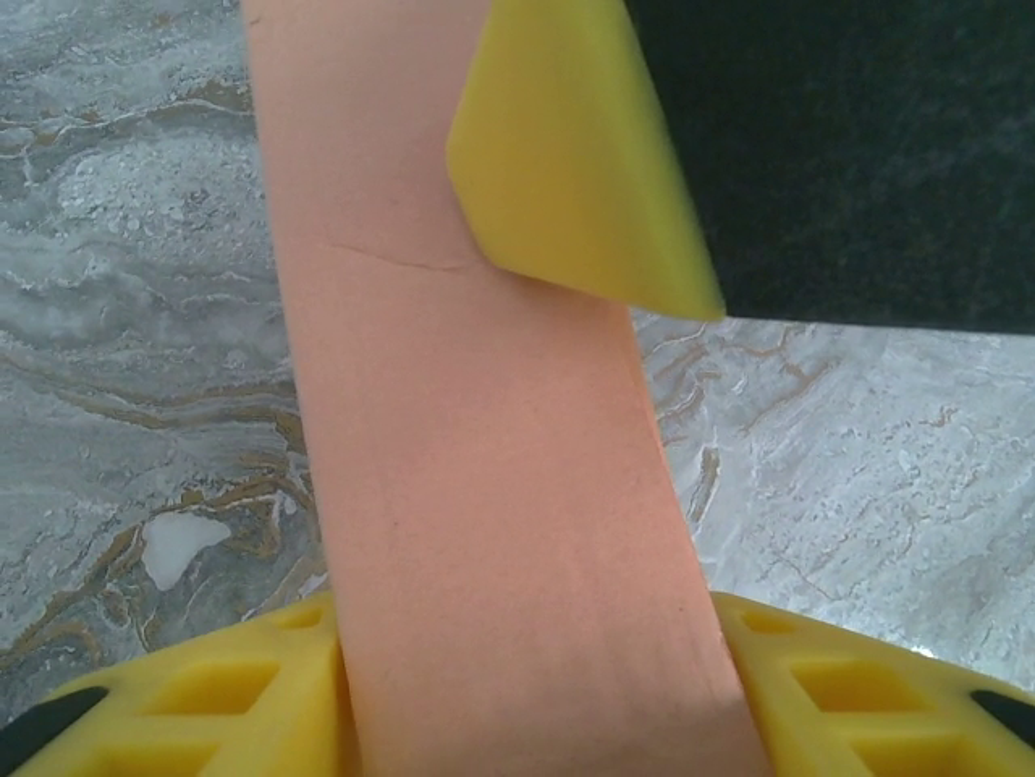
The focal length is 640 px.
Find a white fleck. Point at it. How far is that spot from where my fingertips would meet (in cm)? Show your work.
Where the fingertips would meet: at (534, 628), depth ~ 9.3 cm
White fleck: at (178, 534), depth ~ 16.7 cm
Ahead = object depth - fingertip depth = 16.7 - 9.3 = 7.4 cm
Right of the fingertips ~ -9.3 cm
Down from the fingertips ~ 0.4 cm
Straight-line distance = sqrt(ahead**2 + right**2 + down**2) = sqrt(7.4**2 + (-9.3)**2 + 0.4**2) = 11.9 cm
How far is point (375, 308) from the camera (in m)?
0.079
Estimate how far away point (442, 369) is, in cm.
7.6
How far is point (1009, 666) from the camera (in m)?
0.185
